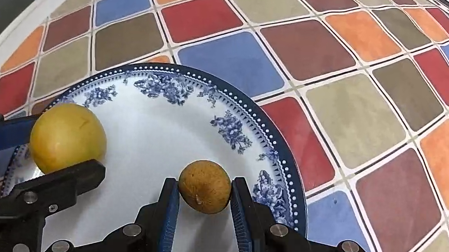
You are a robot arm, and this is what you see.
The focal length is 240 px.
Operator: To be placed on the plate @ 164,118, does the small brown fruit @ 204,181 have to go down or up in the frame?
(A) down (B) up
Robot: (B) up
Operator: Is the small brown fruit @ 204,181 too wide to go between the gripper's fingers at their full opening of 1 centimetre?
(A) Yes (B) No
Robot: (A) Yes
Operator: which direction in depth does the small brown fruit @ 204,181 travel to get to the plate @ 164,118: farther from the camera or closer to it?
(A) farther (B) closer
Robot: (A) farther
